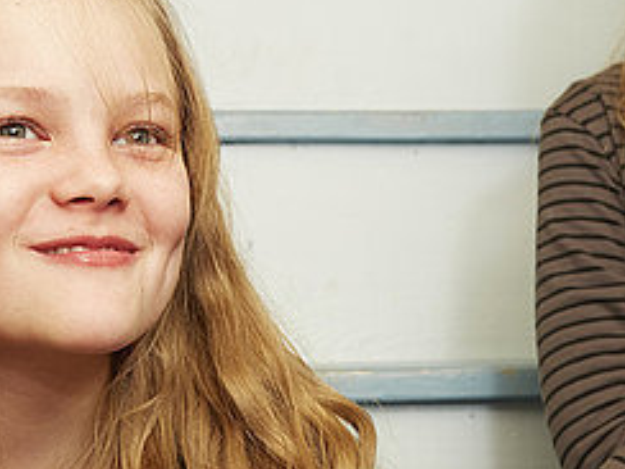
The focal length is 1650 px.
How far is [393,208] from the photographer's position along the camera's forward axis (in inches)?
59.4

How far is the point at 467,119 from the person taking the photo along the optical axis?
4.93 feet

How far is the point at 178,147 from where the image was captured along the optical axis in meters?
1.00

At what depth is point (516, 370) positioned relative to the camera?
1355mm

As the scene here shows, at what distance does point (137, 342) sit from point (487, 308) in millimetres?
539

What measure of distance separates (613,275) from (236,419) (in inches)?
14.6

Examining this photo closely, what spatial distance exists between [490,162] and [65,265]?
68cm

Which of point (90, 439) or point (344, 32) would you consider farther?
point (344, 32)

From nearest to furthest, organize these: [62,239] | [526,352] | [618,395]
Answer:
1. [62,239]
2. [618,395]
3. [526,352]

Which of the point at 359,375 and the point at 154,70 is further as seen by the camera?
the point at 359,375

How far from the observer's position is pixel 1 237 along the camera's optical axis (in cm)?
92

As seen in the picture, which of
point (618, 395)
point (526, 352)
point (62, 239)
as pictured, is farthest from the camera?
point (526, 352)

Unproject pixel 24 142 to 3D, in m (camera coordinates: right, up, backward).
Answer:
(-0.16, 0.05, -0.93)

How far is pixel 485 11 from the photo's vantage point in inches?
66.2

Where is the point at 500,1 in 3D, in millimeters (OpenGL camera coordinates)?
(191, 236, -1683)

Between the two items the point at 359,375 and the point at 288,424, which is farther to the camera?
the point at 359,375

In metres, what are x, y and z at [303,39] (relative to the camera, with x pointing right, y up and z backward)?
(-0.01, 0.20, -1.67)

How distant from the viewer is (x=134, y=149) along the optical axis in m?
0.96

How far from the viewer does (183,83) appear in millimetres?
1018

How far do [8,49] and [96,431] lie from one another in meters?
0.24

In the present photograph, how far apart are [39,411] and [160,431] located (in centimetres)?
7

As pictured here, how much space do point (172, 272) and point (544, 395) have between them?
39 centimetres

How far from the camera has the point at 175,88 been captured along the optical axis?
3.30ft
